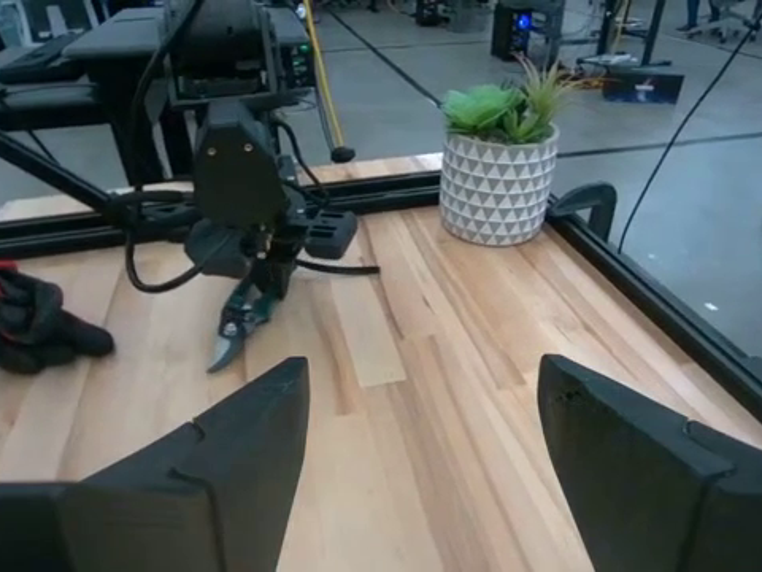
To be level with the shears at x=232, y=324, the gripper must still advance 34.7cm.
With the gripper as reference, the shears at x=232, y=324 sits to the left.
